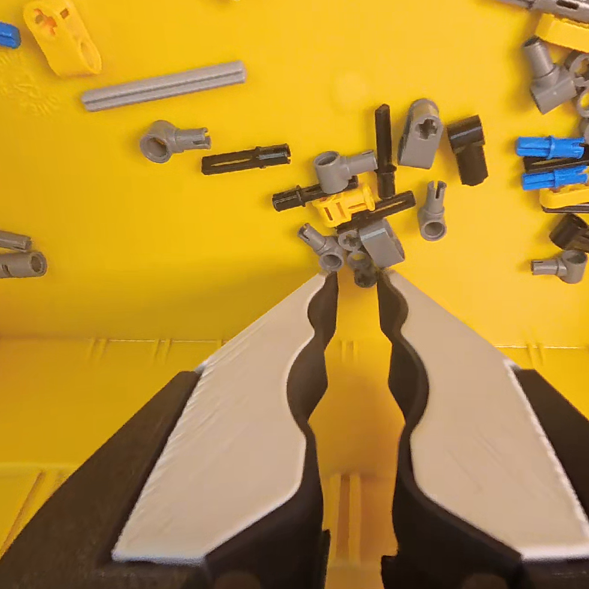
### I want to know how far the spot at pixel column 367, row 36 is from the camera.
About 11 centimeters.

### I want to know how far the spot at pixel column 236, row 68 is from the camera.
About 11 centimeters.

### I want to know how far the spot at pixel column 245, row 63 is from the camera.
About 12 centimeters.

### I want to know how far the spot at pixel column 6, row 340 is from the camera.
About 19 centimeters.

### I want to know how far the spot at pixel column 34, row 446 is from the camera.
About 16 centimeters.

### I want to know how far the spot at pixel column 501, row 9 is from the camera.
About 10 centimeters.

